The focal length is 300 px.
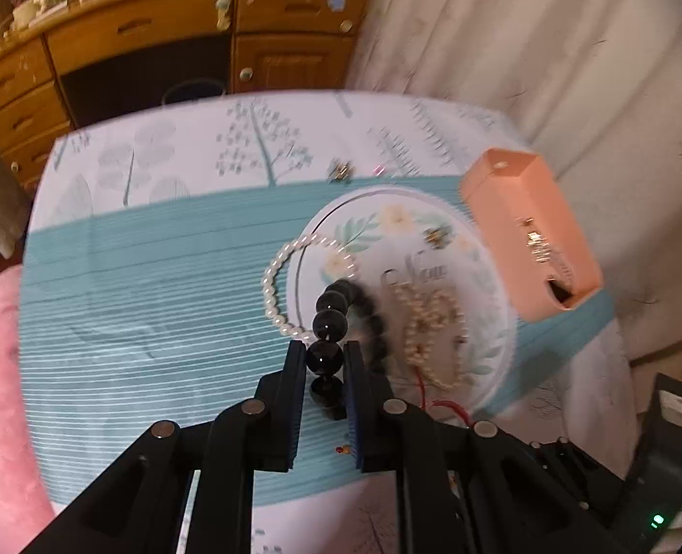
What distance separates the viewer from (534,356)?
23.7 cm

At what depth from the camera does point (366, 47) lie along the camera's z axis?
0.678m

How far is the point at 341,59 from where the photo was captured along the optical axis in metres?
0.719

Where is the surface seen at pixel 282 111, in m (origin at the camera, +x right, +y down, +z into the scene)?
(-0.059, -0.173, 0.273)

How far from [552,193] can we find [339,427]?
357 mm

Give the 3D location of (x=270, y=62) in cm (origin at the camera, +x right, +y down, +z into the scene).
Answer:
(-19.0, -60.3, 66.3)

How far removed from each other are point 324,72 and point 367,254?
2.614 ft

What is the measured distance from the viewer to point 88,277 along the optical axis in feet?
0.542

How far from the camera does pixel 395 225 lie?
0.249 m

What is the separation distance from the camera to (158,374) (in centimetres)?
15.9

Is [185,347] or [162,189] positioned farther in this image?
[162,189]

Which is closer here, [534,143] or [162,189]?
[162,189]

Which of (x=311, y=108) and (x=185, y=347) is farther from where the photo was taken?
(x=311, y=108)

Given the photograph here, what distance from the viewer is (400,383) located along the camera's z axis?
19.7 cm

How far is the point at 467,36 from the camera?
426mm

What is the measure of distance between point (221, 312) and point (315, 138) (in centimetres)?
18.7

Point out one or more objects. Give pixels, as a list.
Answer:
- curtain [551, 59]
- black bead bracelet [331, 324]
